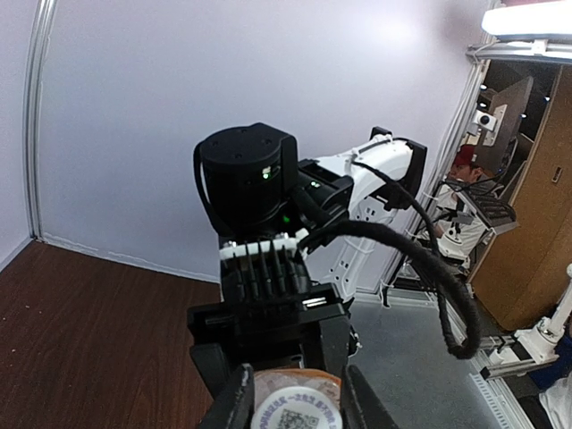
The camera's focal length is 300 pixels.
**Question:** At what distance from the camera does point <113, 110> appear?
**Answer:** Maybe 54.9 centimetres.

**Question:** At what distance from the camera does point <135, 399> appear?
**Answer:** Maybe 37.6 centimetres.

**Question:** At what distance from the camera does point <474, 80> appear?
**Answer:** Maybe 59.1 centimetres.

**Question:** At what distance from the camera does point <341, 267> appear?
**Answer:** Maybe 52.4 centimetres.

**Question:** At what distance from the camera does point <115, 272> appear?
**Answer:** Maybe 61.5 centimetres.

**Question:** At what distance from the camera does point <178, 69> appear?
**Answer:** Maybe 53.6 centimetres.

